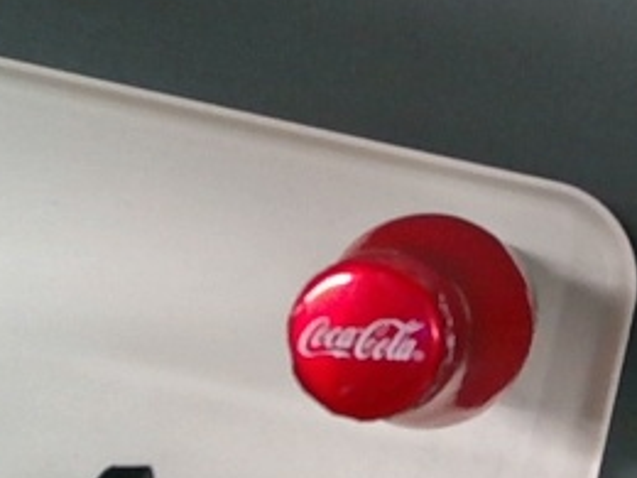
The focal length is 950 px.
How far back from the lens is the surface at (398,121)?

about 34.1 cm

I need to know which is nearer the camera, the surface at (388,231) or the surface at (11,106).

the surface at (388,231)

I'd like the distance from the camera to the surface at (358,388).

about 17.9 cm

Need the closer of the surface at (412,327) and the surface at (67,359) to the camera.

the surface at (412,327)

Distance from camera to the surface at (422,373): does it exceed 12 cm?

yep

